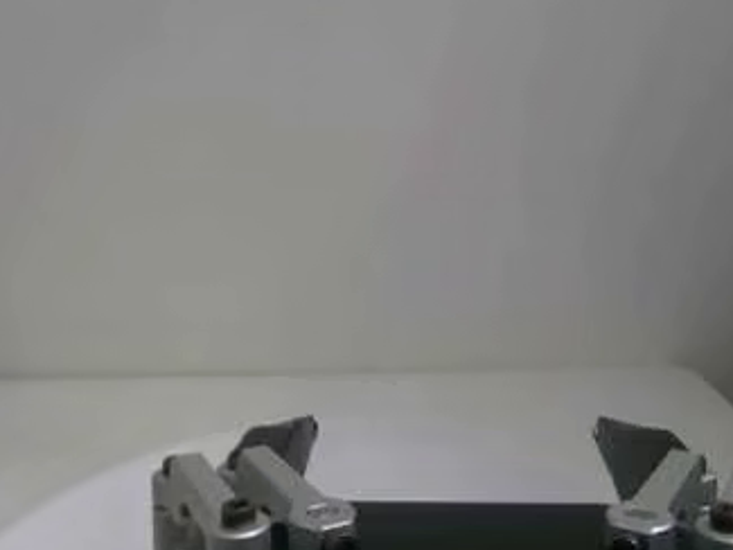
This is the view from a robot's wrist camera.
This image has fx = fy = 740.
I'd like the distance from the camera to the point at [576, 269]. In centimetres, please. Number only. 63.3
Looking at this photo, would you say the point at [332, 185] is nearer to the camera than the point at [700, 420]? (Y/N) N
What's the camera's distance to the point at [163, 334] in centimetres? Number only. 67.1
